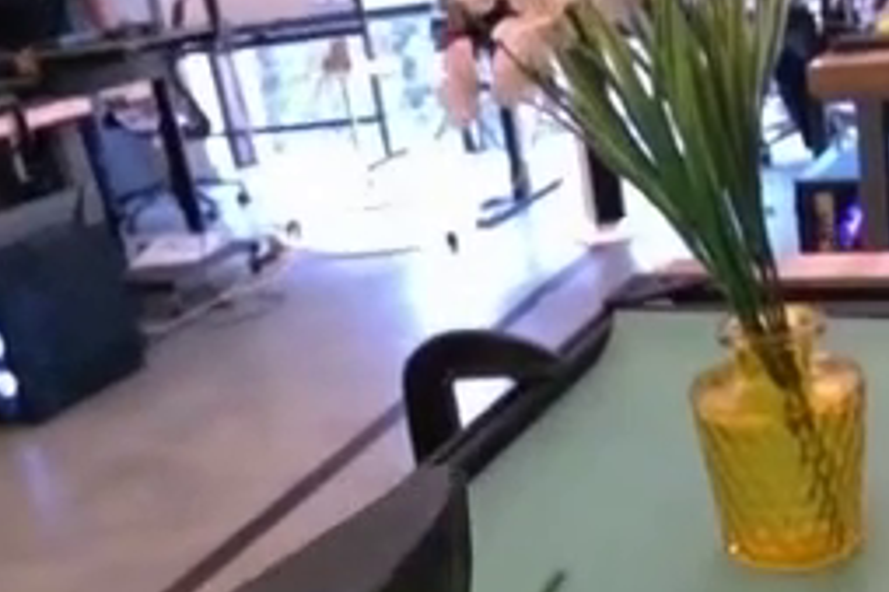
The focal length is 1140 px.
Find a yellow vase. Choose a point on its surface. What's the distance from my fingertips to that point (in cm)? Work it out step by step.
Where the fingertips would meet: at (704, 524), depth ≈ 11.0 cm
Yellow vase: at (778, 401), depth ≈ 45.9 cm
Forward = object depth − fingertip depth = 45.9 − 11.0 = 34.9 cm
Right of the fingertips ≈ 6.2 cm
Down from the fingertips ≈ 1.1 cm
Distance = √(forward² + right² + down²) = √(34.9² + 6.2² + 1.1²) = 35.5 cm
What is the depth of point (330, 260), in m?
4.474
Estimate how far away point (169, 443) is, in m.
2.975
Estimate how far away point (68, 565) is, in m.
2.382
